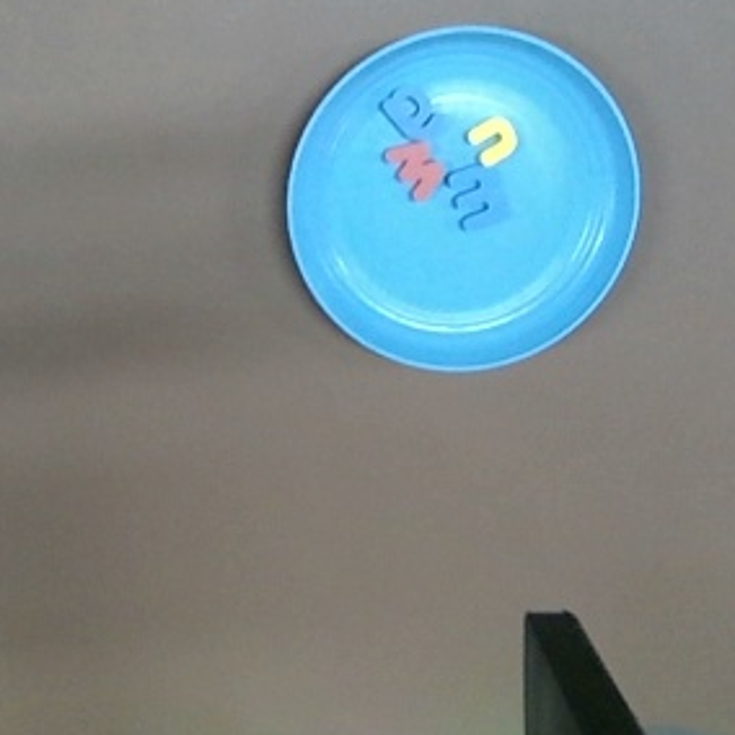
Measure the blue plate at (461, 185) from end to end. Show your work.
Actual span ≈ 19.6 cm
Endpoints: (288, 197), (637, 197)
Span in pixels = 637 - 288 = 349 px
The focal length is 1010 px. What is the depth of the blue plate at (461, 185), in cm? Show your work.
Distance = focal length · actual span / span in pixels = 1010 · 19.6 / 349 = 56.7 cm
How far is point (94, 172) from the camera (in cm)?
58.1
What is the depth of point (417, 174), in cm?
57.3
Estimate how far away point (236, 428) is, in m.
0.623
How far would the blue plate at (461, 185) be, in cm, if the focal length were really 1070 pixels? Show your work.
Distance = focal length · actual span / span in pixels = 1070 · 19.6 / 349 = 60.1 cm
